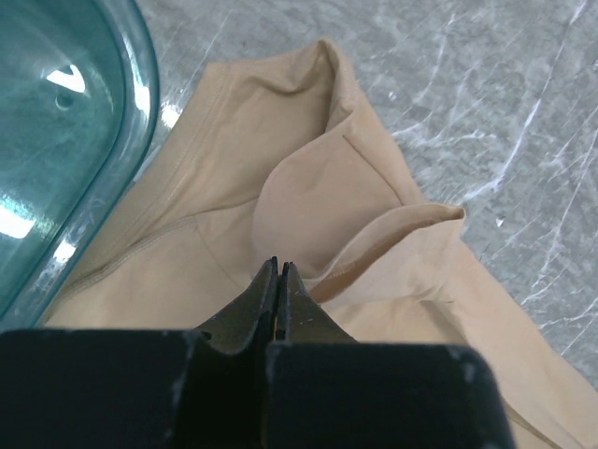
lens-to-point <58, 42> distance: 223 mm
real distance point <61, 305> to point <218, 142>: 150 mm
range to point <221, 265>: 281 mm
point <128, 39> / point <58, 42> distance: 94 mm
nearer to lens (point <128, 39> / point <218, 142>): point <128, 39>
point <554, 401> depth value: 434 mm
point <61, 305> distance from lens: 234 mm
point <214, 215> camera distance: 272 mm
